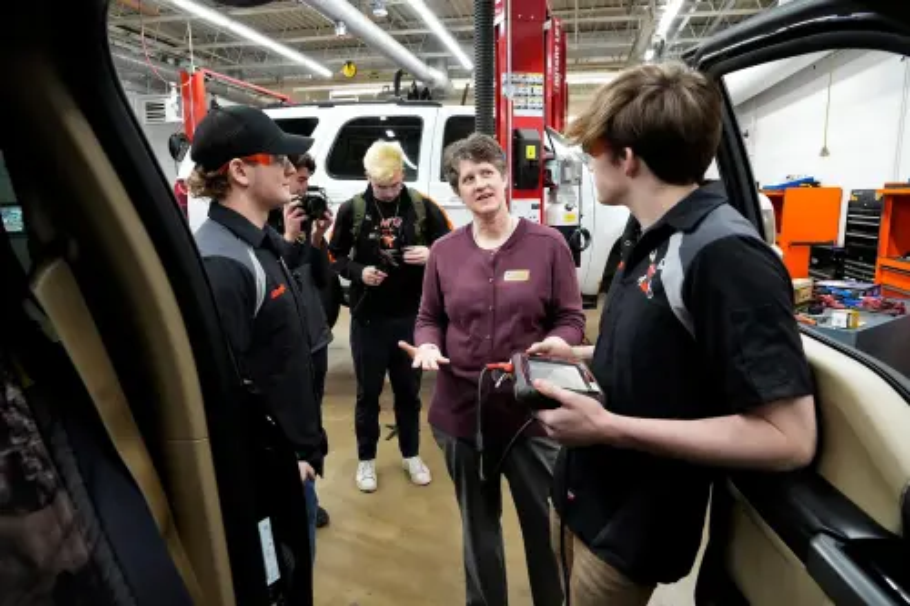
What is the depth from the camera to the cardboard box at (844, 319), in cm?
270.5
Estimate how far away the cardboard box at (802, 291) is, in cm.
308.4
